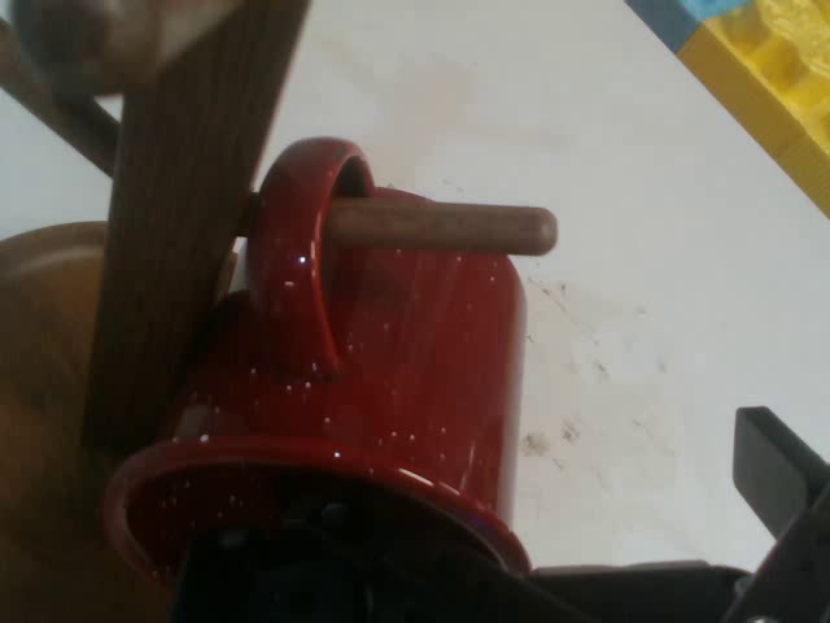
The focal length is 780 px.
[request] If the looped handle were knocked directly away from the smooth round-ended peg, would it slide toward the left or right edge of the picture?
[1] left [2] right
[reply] [1]
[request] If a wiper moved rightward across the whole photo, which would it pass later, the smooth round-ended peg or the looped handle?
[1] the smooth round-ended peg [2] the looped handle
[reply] [1]
